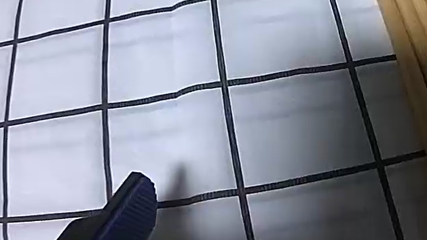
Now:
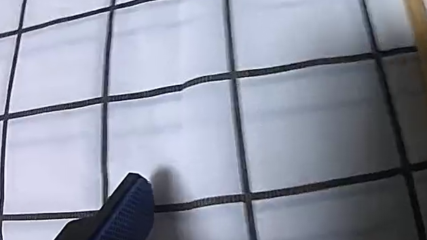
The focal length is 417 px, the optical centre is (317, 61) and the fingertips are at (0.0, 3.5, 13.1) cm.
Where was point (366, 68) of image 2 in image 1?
[341, 76]
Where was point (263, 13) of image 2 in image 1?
[249, 28]
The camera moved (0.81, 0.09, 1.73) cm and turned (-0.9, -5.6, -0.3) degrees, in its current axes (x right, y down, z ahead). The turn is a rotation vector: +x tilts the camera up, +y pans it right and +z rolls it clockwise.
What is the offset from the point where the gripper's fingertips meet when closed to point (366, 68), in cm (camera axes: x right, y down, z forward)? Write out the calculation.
Match in image 1: (341, 76)
Lens distortion: small
Corrected for the turn = (341, 76) rotated by (0.9, 5.6, 0.3) degrees = (382, 70)
Disparity in x = 382 − 366 = 16 px
Pixels from centre = 382 − 317 = 65 px
Depth = (focal length × move right − pixels from centre × move ahead) / disparity = (417 × 0.81 − 65 × 1.73) / 16 = (337.77 − 112.45) / 16 = 225.32 / 16 = 14.1 cm
Right of the camera = (x − centre x) × depth / focal length = (366 − 317) × 14.1 / 417 = 1.7 cm
Down from the camera = (y − centre y) × depth / focal length = (68 − 61) × 14.1 / 417 = 0.2 cm
From the fingertips = (right, down, depth) − fingertips = (1.7, 0.2, 14.1) − (0.0, 3.5, 13.1) = (1.7, -3.3, 1.0) cm
If I closed now, would that point be between the fingertips? no
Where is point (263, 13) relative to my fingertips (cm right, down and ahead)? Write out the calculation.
Match in image 1: (249, 28)
Lens distortion: small
Corrected for the turn = (249, 28) rotated by (0.9, 5.6, 0.3) degrees = (290, 22)
Disparity in x = 290 − 263 = 27 px
Pixels from centre = 290 − 317 = -27 px
Depth = (focal length × move right − pixels from centre × move ahead) / disparity = (417 × 0.81 − (-27) × 1.73) / 27 = (337.77 − (-46.71)) / 27 = 384.48 / 27 = 14.2 cm
Right of the camera = (x − centre x) × depth / focal length = (263 − 317) × 14.2 / 417 = -1.8 cm
Down from the camera = (y − centre y) × depth / focal length = (13 − 61) × 14.2 / 417 = -1.6 cm
From the fingertips = (right, down, depth) − fingertips = (-1.8, -1.6, 14.2) − (0.0, 3.5, 13.1) = (-1.8, -5.1, 1.1) cm
If I closed now, would that point be between the fingertips? no
